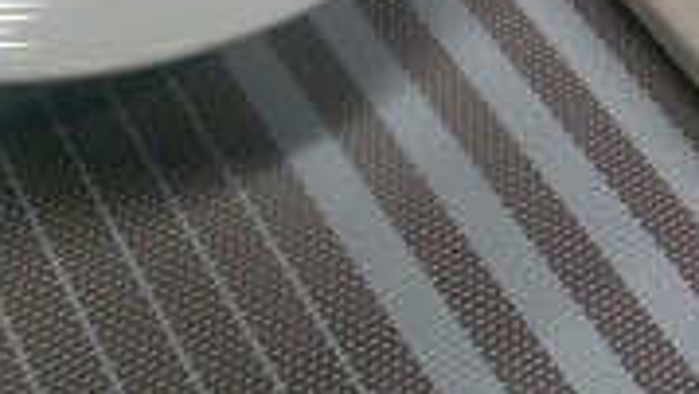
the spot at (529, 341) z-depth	0.165m
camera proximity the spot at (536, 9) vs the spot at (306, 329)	the spot at (306, 329)
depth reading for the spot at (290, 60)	0.187m
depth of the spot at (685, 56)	0.189m
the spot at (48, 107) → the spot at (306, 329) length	0.072m
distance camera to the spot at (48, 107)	0.178m
